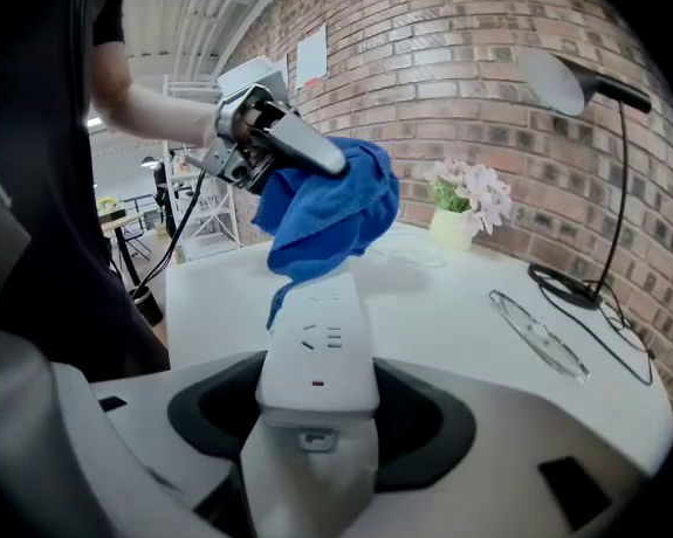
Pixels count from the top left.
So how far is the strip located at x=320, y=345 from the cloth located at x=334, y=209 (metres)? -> 0.103 m.
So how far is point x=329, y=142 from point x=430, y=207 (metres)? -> 0.446 m.
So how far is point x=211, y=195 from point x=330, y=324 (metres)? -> 2.338 m.
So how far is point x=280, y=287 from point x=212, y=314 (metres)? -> 0.078 m.
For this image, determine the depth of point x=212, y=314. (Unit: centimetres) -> 14.3 cm.
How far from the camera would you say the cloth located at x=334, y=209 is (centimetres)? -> 14.1 cm.
